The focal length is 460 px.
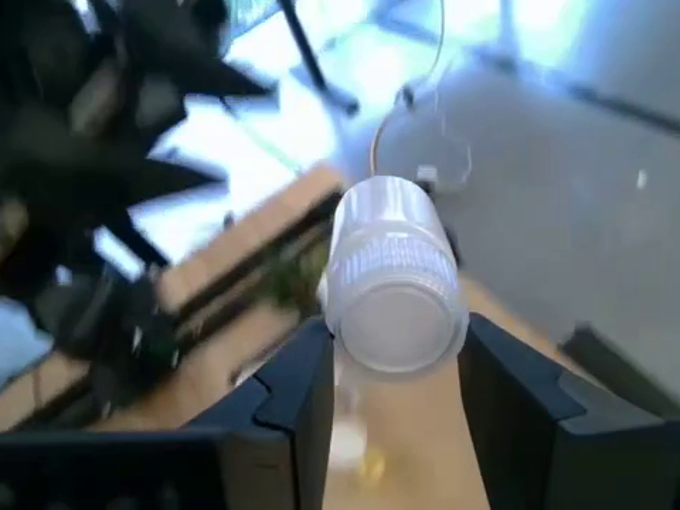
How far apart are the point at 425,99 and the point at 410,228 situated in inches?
92.20

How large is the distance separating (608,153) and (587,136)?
0.423ft

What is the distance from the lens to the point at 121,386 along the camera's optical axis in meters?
0.602

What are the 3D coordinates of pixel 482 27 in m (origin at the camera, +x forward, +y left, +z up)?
(2.527, -0.794, 1.269)

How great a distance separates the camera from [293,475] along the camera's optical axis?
6.5cm

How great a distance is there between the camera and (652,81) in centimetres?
183.6

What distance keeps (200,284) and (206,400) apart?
7.33 inches

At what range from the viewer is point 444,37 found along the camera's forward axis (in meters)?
2.599

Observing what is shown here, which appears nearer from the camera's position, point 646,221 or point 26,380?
point 26,380

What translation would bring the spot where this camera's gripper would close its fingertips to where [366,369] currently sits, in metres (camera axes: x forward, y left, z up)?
(-0.006, 0.008, -0.007)

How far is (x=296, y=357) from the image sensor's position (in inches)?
3.22

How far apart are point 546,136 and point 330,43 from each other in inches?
68.05

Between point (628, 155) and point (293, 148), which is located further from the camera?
point (293, 148)

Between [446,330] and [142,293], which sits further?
[142,293]

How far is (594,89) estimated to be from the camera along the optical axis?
192.7cm

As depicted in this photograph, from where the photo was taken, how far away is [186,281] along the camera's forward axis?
2.344 ft

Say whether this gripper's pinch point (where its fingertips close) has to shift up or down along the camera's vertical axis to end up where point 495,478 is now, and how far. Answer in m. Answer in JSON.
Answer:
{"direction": "down", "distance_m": 0.020}

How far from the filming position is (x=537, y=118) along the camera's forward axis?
193.4 centimetres

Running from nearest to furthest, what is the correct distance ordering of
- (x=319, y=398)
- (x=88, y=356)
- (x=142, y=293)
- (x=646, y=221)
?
(x=319, y=398)
(x=88, y=356)
(x=142, y=293)
(x=646, y=221)

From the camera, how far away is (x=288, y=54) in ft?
9.915

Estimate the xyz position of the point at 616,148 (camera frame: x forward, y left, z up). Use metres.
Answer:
(1.690, -1.044, 0.404)

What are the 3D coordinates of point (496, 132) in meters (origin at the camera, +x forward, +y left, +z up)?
(1.963, -0.678, 0.530)

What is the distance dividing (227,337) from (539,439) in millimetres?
606

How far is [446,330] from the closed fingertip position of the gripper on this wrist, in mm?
15

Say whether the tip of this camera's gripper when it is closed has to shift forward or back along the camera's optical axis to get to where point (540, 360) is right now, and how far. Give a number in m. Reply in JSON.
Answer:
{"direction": "back", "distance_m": 0.031}

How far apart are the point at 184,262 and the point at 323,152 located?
166.7 centimetres

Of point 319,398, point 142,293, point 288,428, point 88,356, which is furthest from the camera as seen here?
point 142,293
